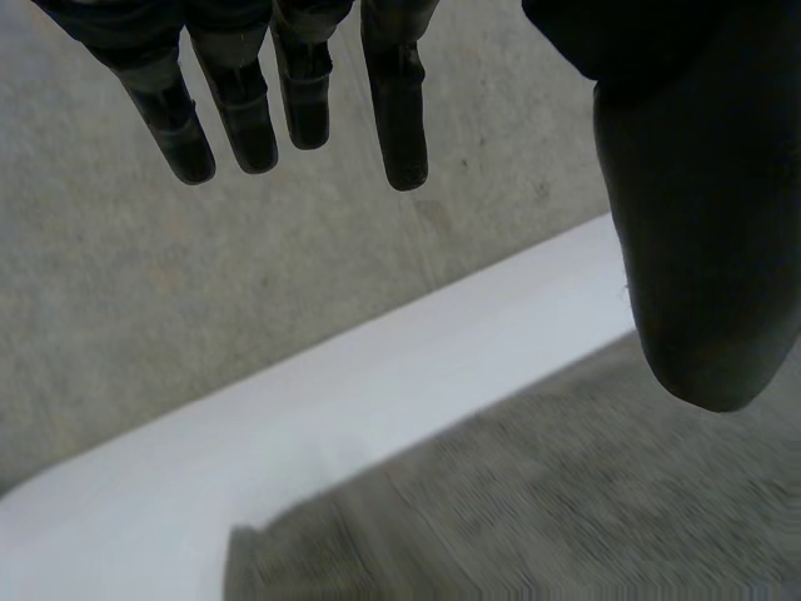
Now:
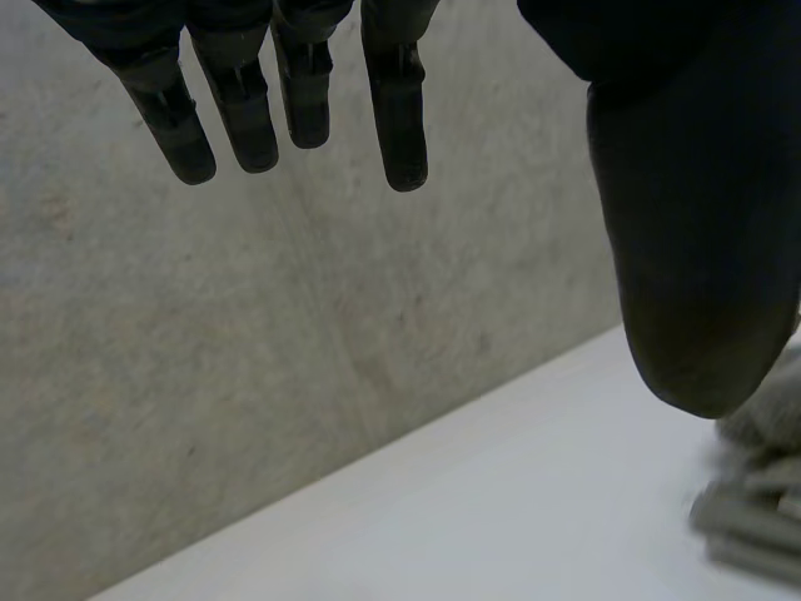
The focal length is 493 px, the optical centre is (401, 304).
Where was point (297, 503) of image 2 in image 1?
[365, 334]
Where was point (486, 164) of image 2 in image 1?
out of view
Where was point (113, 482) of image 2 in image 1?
[196, 307]
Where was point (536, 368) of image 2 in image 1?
[591, 221]
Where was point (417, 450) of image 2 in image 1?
[478, 290]
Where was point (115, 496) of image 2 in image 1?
[199, 320]
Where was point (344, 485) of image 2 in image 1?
[410, 318]
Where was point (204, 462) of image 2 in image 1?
[277, 294]
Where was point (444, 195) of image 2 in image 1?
[516, 26]
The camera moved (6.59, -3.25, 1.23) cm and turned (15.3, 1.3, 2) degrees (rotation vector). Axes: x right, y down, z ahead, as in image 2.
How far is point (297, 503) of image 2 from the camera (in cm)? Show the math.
In image 1: (365, 334)
Lens distortion: small
Without the rotation = (365, 334) rotated by (-15.3, -1.3, -2) degrees = (355, 473)
Shift in x = 355 - 297 = 58 px
Pixels from centre = 355 - 401 = -46 px
Depth = (focal length × move right - pixels from centre × move ahead) / shift = (493 × 6.59 - (-46) × 1.23) / 58 = (3248.87 - (-56.58)) / 58 = 3305.45 / 58 = 57.0 cm
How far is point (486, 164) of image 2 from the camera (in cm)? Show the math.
In image 1: out of view, so can't triangulate
Estimated depth ≈ 77.4 cm
